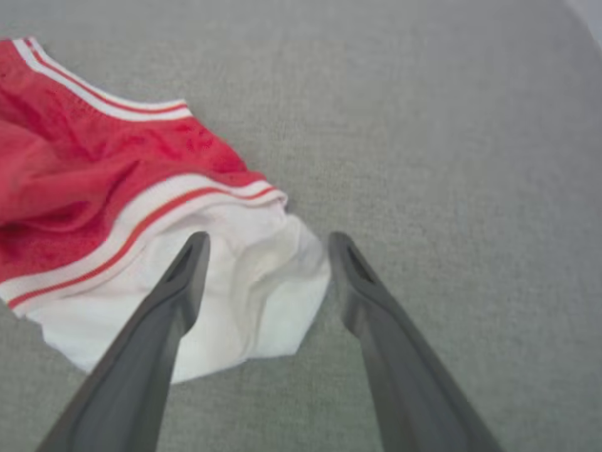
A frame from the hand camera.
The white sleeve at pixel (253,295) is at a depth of 149 mm.
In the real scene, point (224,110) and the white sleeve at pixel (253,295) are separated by 119 mm, point to point.
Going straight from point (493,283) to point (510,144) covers 99 mm.
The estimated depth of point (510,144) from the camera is 210 mm.
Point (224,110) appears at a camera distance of 191 mm.
